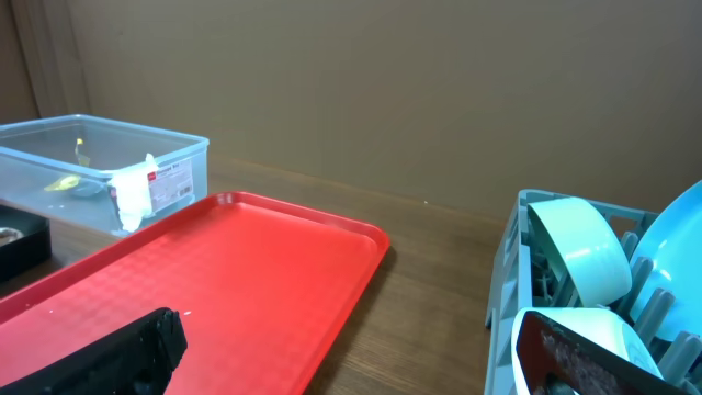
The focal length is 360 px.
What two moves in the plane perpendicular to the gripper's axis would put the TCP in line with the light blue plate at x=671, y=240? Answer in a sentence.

The in-plane displacement from the gripper axis to the light blue plate at x=671, y=240 amounts to 13.0 inches right and 4.7 inches down.

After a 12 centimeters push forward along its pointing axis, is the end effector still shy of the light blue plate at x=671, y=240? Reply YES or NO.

YES

